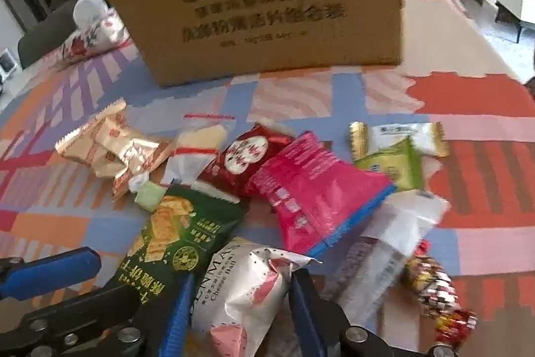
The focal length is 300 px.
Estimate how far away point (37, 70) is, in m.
0.659
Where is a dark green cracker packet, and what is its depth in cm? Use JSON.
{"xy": [178, 240], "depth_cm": 15.2}
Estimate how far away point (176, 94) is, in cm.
27.0
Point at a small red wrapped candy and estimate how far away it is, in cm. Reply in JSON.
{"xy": [439, 295], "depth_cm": 9.2}
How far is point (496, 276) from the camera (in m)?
0.101
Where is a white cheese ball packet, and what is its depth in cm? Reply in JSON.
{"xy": [247, 300], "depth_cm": 10.6}
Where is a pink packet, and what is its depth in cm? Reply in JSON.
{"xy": [311, 196], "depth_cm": 12.8}
